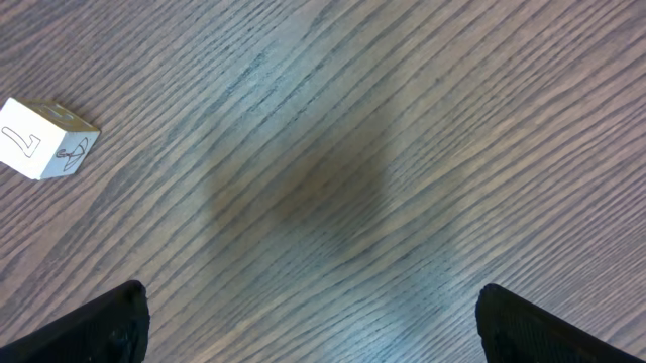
* **Up/down (gripper camera) from the gripper's centerline to the cube:** Up.
* **the cube ahead of fingertips along the tool axis:** 80 millimeters.
* **the cube L/R of the gripper:** Left.
